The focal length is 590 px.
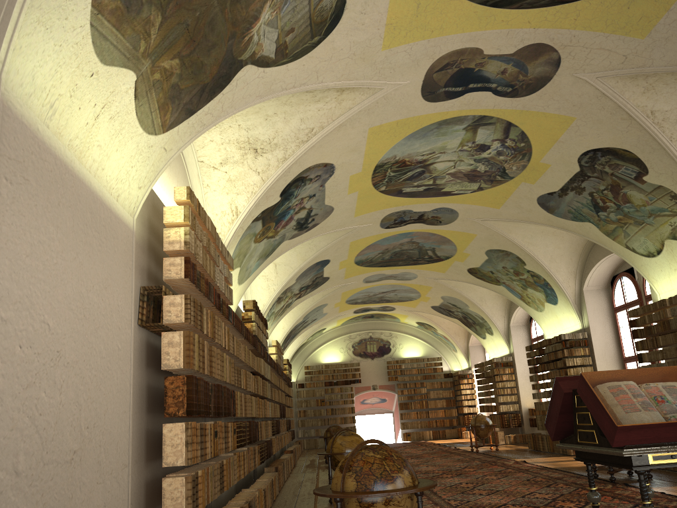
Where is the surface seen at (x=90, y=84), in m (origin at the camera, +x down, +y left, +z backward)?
(-1.64, 2.24, -5.31)

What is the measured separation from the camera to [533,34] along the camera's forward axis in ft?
31.3

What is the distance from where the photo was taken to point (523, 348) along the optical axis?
27.0m

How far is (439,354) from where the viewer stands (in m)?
36.8

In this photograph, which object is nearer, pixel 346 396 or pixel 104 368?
pixel 104 368

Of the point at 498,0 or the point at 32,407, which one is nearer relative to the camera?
the point at 32,407

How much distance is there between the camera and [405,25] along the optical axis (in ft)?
28.8

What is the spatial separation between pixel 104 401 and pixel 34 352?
1534mm

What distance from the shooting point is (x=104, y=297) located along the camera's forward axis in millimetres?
5933

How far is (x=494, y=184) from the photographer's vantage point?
50.9 ft

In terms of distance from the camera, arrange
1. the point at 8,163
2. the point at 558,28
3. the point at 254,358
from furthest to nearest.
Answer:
the point at 254,358
the point at 558,28
the point at 8,163

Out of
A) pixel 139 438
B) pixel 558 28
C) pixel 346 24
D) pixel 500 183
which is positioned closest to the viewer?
pixel 139 438

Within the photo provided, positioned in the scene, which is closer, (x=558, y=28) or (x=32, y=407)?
(x=32, y=407)

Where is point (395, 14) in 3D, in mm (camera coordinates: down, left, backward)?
(-3608, -813, -8436)

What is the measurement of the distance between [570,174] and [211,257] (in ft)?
30.0

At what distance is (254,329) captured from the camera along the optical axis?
15178mm

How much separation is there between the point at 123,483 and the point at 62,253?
105 inches

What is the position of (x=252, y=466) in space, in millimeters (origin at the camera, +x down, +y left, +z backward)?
(4407, 1879, -12864)

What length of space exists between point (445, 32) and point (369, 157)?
164 inches

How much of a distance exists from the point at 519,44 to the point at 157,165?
20.8 feet

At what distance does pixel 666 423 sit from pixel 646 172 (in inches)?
342

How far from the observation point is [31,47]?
4.40 meters

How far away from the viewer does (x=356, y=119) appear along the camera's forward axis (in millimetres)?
11077
